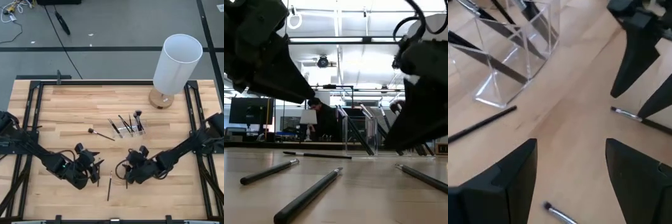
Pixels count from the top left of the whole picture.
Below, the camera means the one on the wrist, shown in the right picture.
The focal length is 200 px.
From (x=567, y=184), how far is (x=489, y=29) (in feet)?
0.68

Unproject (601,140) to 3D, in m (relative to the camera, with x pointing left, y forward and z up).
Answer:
(-0.045, 0.219, -0.031)

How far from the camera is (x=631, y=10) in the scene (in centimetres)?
21.4

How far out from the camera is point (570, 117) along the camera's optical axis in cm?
23.9

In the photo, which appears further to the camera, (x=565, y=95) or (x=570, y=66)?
(x=570, y=66)

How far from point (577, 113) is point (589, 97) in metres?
0.03

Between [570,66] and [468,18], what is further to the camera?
[468,18]

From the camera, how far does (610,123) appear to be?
234 millimetres

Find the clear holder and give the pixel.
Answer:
[510, 56]

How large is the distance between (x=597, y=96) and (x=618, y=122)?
1.84 inches

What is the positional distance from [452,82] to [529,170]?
0.809 ft

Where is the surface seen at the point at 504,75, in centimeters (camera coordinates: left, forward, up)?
(7.0, 25.1, 4.6)

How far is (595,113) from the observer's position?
24.3cm

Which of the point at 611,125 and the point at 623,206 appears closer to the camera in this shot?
the point at 623,206

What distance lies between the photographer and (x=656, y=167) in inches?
2.84

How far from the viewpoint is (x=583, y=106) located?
25.1 centimetres

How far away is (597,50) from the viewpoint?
333mm

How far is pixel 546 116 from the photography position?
0.783 feet
